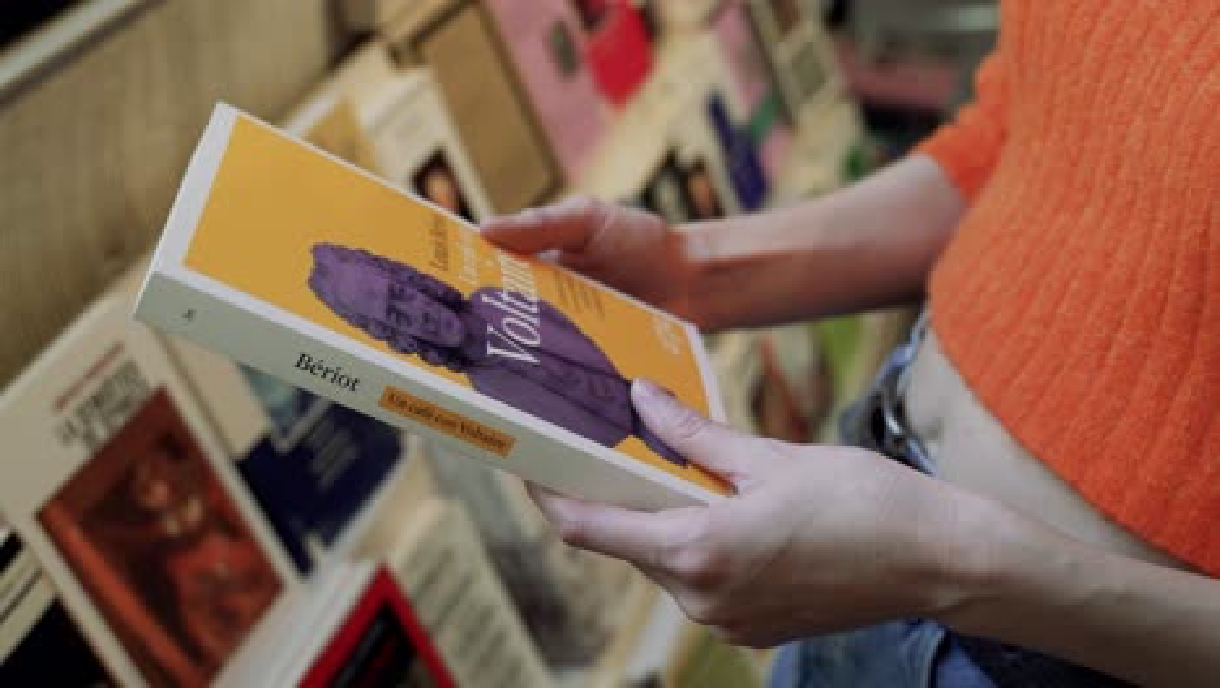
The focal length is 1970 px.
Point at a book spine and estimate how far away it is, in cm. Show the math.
Pixel: (407, 402)
Opposite edges: (142, 298), (710, 501)
Size in the image = √((710 − 142)² + (501 − 298)²) = 603 px
True size ≈ 19.5 cm
Distance from the camera = focal length × true size / size in the image = 1970 × 19.5 / 603 = 63.7 cm
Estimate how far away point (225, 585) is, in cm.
86.9
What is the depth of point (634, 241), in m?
0.815
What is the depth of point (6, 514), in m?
0.748
